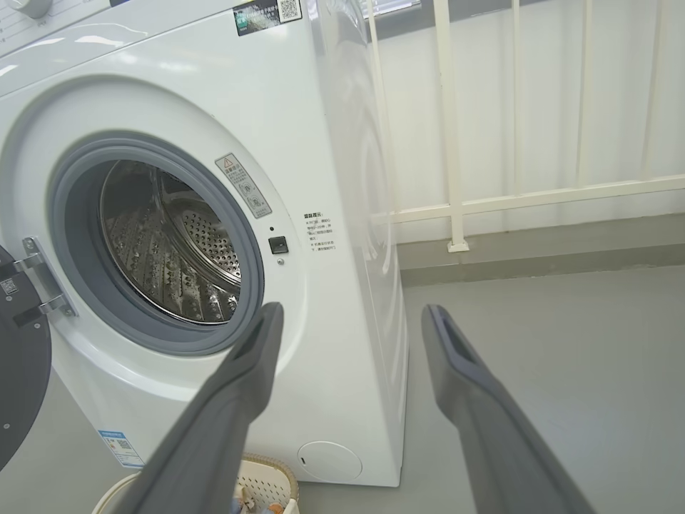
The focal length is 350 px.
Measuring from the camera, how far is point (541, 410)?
2.164 ft

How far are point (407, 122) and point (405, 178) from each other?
17.6 cm

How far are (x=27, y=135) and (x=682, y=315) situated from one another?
1297mm

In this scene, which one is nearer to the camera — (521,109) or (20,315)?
(20,315)

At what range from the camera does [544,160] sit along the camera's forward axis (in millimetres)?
1076

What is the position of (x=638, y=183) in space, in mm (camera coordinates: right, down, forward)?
(880, -219, 1021)

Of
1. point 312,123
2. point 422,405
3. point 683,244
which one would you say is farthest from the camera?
point 683,244

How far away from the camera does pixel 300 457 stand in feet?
1.854

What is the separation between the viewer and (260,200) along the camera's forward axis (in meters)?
0.412

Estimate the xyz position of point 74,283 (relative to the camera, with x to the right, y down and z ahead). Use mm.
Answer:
(-408, 40, 524)

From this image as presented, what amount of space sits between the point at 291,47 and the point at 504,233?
3.738 ft

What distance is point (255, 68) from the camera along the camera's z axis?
1.108 feet

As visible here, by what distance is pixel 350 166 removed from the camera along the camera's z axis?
40.6 centimetres

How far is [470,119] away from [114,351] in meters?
1.079

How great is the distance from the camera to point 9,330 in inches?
18.80

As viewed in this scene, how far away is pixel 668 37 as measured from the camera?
34.39 inches

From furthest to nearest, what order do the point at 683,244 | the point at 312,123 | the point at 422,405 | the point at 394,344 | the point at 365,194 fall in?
the point at 683,244 > the point at 422,405 > the point at 394,344 > the point at 365,194 > the point at 312,123

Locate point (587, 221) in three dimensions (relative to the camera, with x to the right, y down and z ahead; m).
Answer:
(0.842, -0.121, 1.196)

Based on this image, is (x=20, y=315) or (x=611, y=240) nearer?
(x=20, y=315)

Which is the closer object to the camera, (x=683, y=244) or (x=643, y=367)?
(x=643, y=367)

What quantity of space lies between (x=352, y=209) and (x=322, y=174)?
0.191 feet

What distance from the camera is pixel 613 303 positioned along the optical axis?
90.7 cm

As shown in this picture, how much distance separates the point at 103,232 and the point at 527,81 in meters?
1.119
